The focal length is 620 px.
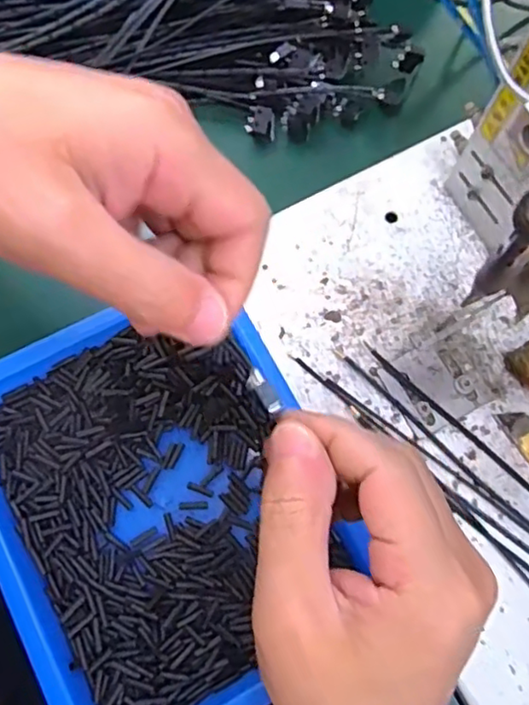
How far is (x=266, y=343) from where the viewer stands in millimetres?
352

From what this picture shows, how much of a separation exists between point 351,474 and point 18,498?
19.4cm

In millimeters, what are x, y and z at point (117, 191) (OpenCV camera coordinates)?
(-46, -50, 194)

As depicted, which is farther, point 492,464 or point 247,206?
point 492,464

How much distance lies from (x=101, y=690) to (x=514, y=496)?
9.04 inches

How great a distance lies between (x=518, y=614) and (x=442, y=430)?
0.097 meters

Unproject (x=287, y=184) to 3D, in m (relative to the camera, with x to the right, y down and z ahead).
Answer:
(0.015, -0.113, 0.420)

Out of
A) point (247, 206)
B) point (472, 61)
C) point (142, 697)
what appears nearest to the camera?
point (247, 206)

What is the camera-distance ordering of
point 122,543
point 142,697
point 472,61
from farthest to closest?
point 472,61
point 122,543
point 142,697

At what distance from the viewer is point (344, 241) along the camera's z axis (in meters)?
0.374

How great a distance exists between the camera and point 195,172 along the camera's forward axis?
19.7 cm

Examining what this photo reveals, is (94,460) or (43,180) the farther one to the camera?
(94,460)

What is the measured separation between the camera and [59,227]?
18.0cm

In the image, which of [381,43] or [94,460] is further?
[381,43]

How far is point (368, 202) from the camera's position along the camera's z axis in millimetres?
382

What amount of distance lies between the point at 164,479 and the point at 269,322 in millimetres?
105

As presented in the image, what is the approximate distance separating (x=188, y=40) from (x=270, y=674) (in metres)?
0.367

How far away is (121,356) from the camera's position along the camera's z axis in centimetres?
34.7

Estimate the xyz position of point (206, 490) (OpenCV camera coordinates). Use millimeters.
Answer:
(-32, 75, 340)

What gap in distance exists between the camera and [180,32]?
398 mm

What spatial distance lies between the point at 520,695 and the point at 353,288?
8.81 inches

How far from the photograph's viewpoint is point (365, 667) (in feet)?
0.629

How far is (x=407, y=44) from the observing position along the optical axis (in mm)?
409
